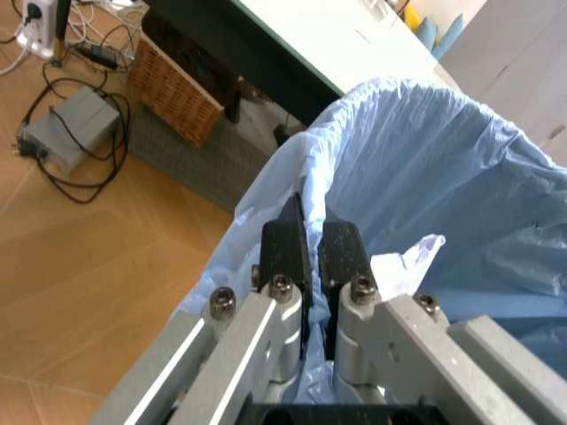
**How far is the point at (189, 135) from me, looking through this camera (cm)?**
104.4

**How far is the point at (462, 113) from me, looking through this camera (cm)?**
18.6

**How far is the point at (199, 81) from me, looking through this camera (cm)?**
94.7

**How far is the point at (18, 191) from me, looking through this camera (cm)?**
77.6

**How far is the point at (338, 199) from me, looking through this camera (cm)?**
20.9

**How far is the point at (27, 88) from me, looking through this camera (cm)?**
92.0

